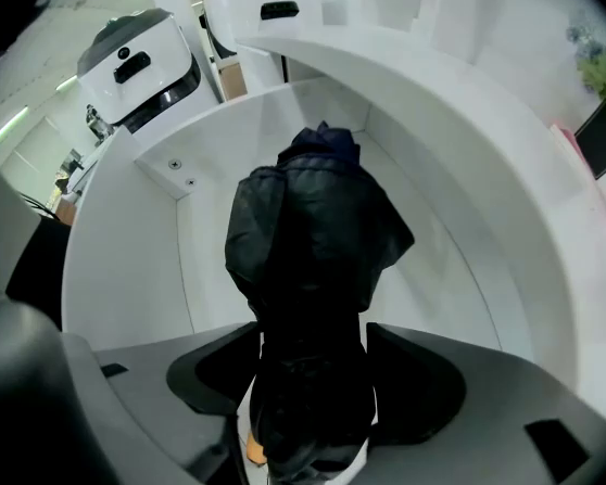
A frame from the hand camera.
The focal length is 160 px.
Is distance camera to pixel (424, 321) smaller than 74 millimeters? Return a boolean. False
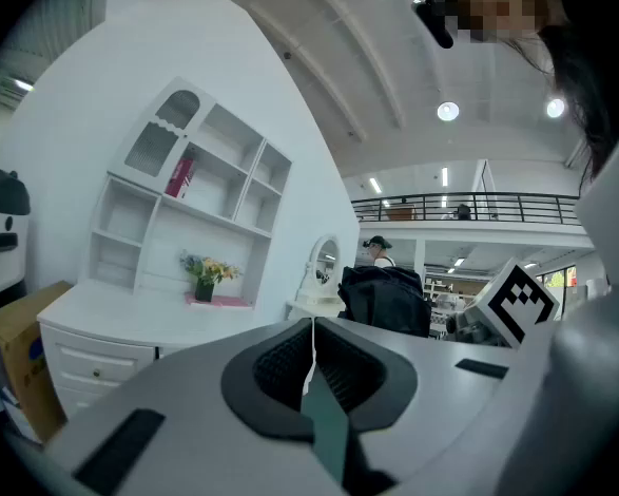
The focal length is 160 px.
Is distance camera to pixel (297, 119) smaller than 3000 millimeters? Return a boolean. True
